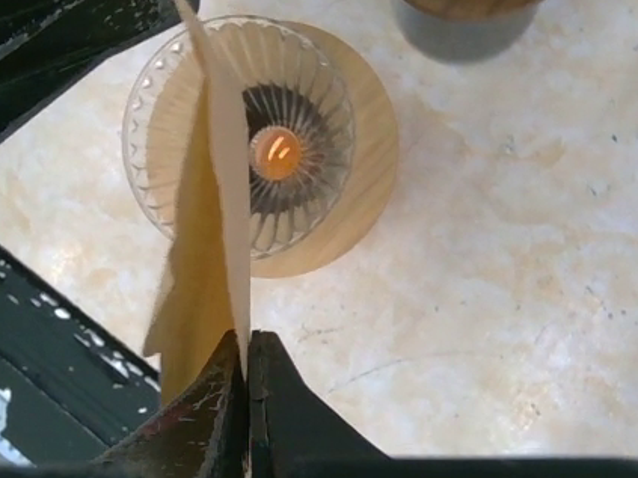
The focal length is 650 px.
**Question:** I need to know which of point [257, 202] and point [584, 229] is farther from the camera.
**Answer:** point [584, 229]

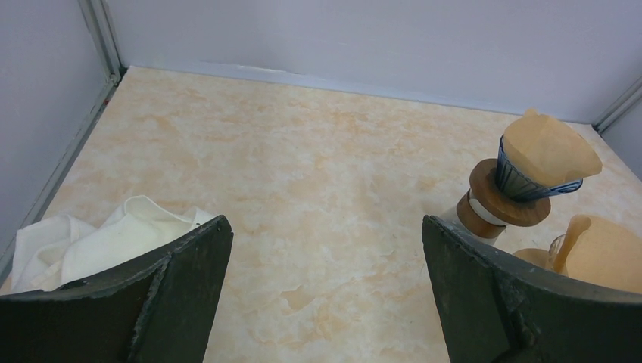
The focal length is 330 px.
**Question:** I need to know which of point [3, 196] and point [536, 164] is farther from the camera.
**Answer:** point [3, 196]

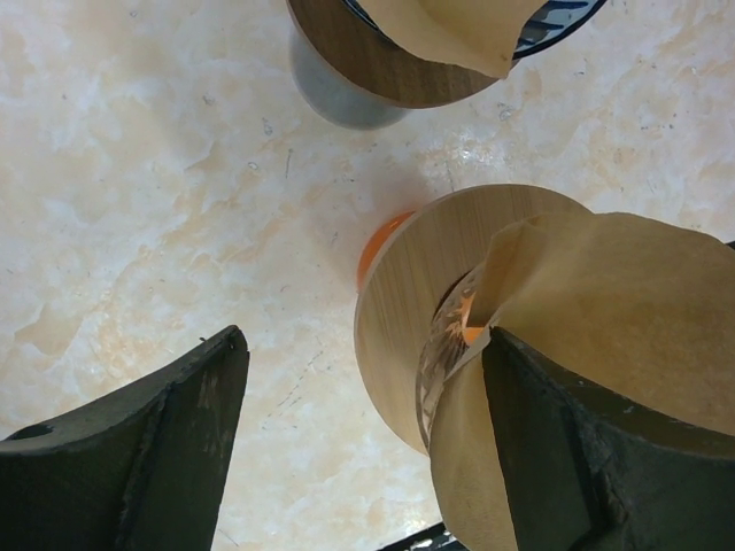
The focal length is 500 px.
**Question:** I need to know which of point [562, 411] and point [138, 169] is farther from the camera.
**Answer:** point [138, 169]

